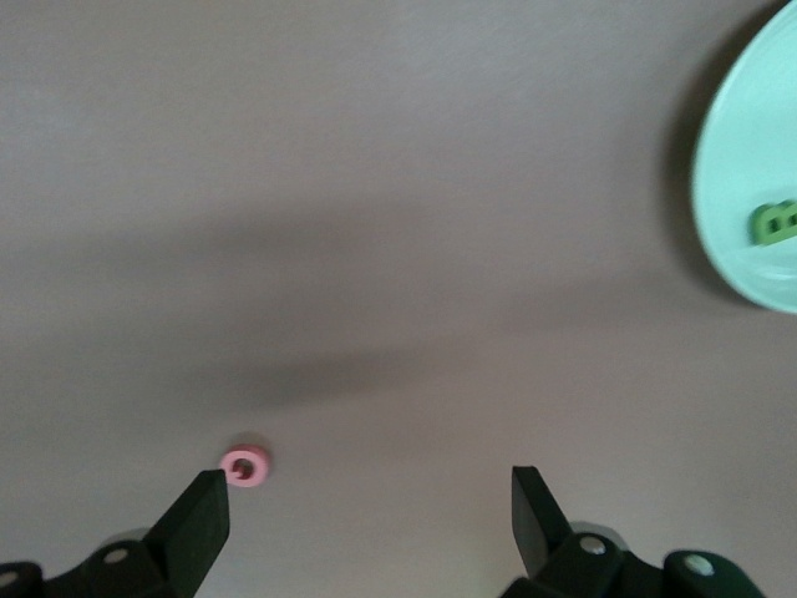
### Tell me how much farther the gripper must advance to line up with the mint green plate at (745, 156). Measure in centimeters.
13.8 cm

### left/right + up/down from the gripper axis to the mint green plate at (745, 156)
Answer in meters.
0.220 m to the right, 0.132 m up

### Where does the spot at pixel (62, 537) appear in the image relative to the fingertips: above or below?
below

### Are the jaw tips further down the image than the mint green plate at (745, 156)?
yes

